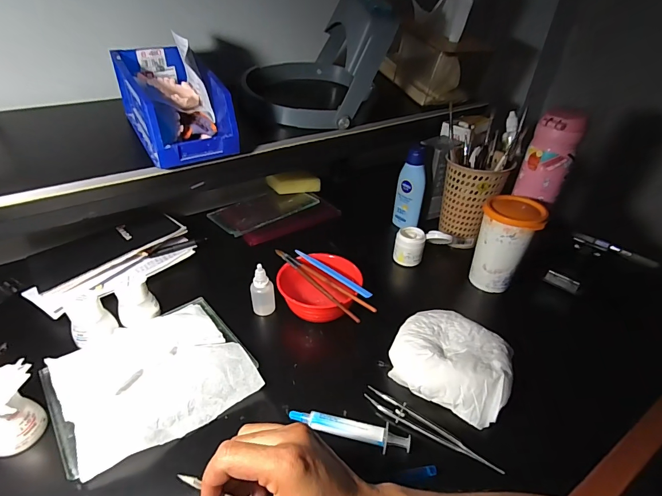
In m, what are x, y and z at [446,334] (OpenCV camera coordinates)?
(0.134, 0.103, 0.430)

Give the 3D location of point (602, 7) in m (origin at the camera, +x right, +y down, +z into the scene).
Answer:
(0.584, -0.517, 0.854)

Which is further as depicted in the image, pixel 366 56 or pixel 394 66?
pixel 394 66

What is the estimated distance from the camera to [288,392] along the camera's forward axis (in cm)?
39.6

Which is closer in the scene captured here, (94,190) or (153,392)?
(153,392)

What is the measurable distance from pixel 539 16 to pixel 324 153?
579 millimetres

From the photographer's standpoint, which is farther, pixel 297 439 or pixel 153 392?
pixel 153 392

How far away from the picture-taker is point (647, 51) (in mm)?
802

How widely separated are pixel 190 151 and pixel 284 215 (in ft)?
0.893

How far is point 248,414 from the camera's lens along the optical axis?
37.2cm

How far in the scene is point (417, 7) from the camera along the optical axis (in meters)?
0.711

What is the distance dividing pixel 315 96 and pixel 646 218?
83.3cm

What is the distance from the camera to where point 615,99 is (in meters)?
0.887

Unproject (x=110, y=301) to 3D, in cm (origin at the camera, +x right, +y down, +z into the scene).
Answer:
(-28.5, 6.9, 45.2)

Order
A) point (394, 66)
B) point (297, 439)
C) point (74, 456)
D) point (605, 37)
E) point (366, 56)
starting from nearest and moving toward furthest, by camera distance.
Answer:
point (297, 439), point (74, 456), point (366, 56), point (394, 66), point (605, 37)

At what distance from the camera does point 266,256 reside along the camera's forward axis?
619mm

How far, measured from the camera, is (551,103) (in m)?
1.009

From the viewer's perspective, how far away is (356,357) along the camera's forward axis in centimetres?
43.8

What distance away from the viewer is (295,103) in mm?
696

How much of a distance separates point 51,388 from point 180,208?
0.420m

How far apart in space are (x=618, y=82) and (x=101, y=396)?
1.135 metres

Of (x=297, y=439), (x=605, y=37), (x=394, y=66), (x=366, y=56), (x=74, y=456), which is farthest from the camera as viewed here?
(x=605, y=37)

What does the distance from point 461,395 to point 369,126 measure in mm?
410
